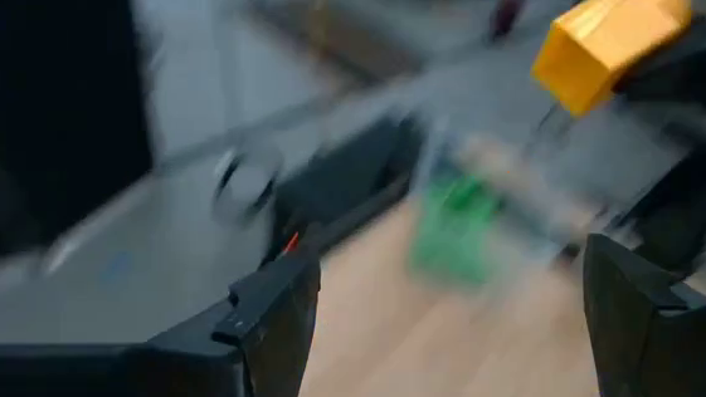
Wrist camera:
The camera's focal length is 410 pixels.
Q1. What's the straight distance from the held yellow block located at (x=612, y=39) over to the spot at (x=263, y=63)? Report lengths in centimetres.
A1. About 260.2cm apart.

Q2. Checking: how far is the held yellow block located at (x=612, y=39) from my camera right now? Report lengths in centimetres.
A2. I'd say 16.0cm.

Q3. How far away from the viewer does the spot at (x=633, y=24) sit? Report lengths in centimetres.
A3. About 16.3cm from the camera.

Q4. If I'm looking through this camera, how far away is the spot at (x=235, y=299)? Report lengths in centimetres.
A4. Looks like 7.7cm.

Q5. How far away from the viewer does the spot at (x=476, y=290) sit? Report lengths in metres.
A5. The depth is 0.593m.

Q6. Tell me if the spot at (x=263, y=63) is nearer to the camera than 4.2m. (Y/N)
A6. Y.

